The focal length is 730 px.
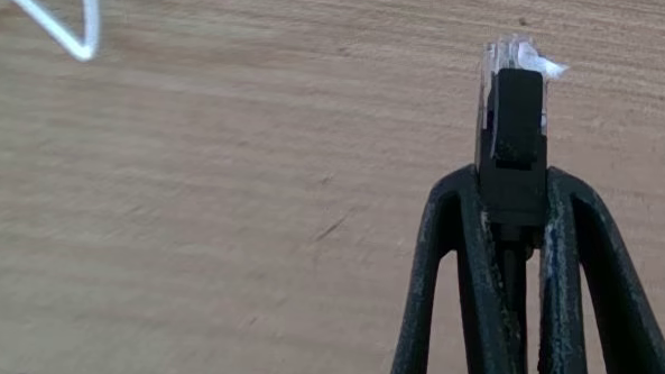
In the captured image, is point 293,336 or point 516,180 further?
point 293,336

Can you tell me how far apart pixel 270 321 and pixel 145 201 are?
4.3 cm

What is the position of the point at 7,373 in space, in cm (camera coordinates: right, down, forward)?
(-7.1, 4.2, 17.3)

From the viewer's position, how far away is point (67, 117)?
0.632ft

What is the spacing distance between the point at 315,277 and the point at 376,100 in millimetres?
47

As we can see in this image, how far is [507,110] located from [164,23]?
120 mm

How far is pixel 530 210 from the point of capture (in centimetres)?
10.3

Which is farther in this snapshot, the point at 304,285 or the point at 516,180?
the point at 304,285

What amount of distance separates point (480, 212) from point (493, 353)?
0.077 feet

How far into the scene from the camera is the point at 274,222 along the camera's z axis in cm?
17.8

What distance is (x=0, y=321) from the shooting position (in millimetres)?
177

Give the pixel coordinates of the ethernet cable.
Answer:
(514, 115)

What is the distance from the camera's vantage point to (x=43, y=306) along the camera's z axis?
0.178 m

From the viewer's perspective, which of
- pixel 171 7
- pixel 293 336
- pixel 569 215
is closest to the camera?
pixel 569 215

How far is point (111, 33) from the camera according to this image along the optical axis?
0.199 meters

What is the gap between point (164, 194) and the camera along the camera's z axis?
0.183 m

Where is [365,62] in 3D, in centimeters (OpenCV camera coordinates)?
(0.9, -3.2, 18.9)

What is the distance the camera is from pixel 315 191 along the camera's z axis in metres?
0.179
